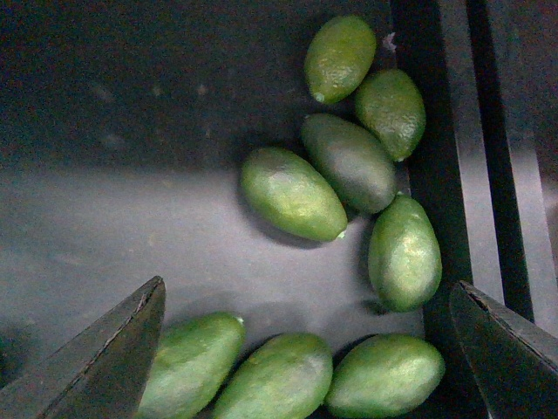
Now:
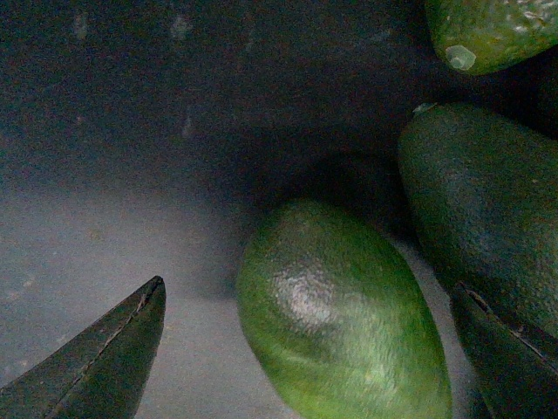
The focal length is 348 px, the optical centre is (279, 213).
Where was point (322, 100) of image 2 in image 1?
[267, 118]
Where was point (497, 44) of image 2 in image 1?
[330, 91]
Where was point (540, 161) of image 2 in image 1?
[345, 128]
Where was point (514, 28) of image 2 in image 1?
[334, 86]
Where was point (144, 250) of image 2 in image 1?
[190, 189]
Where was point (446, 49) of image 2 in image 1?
[314, 93]
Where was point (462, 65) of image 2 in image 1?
[320, 99]
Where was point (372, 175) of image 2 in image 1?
[293, 149]
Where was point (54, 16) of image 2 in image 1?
[144, 86]
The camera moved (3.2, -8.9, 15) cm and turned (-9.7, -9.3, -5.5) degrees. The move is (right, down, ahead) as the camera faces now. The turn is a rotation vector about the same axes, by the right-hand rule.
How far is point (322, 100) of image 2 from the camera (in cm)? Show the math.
In image 1: (267, 118)
Lens distortion: small
Corrected for the turn = (267, 118) rotated by (9.7, 9.3, 5.5) degrees = (338, 52)
Parallax in y = 52 - 100 = -48 px
Pixels from centre = 52 - 213 = -161 px
Depth = (focal length * move down - pixels from centre * move ahead) / parallax = (348 * (-8.9) - (-161) * 15) / (-48) = (-3097.2 - (-2415)) / (-48) = -682.2 / (-48) = 14.2 cm
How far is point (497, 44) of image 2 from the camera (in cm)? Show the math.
In image 1: (330, 91)
Lens distortion: small
Corrected for the turn = (330, 91) rotated by (9.7, 9.3, 5.5) degrees = (413, 22)
Parallax in x = 413 - 497 = -84 px
Pixels from centre = 413 - 279 = 134 px
Depth = (focal length * move right - pixels from centre * move ahead) / parallax = (348 * 3.2 - 134 * 15) / (-84) = (1113.6 - 2010) / (-84) = -896.4 / (-84) = 10.7 cm
